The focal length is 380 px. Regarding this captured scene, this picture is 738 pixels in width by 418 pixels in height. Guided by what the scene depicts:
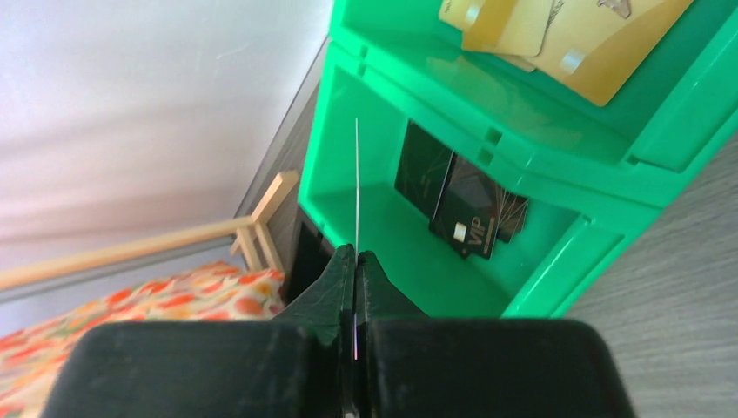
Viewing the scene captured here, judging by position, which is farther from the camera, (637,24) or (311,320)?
(637,24)

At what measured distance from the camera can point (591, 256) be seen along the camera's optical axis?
6.61 inches

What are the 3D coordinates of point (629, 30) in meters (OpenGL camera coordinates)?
(0.115, 0.080, -0.162)

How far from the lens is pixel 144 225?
566 mm

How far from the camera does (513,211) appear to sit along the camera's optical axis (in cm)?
22.8

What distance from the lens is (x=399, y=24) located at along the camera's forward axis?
0.222 m

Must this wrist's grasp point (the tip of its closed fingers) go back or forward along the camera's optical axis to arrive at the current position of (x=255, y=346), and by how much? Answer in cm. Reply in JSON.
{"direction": "back", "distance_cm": 11.7}

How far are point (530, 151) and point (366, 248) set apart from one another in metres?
0.135

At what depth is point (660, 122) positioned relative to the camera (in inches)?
5.28

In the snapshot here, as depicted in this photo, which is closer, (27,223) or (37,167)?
(37,167)

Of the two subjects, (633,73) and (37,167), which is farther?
(37,167)

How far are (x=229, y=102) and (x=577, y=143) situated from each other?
35.1 centimetres

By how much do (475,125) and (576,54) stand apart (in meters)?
0.078

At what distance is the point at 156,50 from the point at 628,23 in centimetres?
32.0

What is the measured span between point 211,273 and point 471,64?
41.6cm

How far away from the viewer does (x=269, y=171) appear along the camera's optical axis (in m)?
0.520

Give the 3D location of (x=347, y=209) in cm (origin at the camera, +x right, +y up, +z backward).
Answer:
(-1.2, 0.3, -27.6)

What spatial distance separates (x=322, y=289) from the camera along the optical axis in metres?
0.100

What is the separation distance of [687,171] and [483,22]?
0.422 feet

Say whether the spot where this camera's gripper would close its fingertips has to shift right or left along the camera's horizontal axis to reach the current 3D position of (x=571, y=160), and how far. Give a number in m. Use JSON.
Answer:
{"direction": "right", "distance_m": 0.079}

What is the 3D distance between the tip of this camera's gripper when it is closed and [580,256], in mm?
103

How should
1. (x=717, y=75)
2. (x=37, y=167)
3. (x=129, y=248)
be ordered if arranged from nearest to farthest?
1. (x=717, y=75)
2. (x=37, y=167)
3. (x=129, y=248)

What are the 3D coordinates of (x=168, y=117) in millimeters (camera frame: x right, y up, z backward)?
(-200, 98, -381)

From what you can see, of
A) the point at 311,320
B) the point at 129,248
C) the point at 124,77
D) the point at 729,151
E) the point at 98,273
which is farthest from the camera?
the point at 98,273

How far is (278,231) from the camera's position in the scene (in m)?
0.510

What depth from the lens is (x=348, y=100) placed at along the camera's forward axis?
0.239 m

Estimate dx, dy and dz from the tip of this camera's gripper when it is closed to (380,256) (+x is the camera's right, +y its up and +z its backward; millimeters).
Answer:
(14, -10, -97)
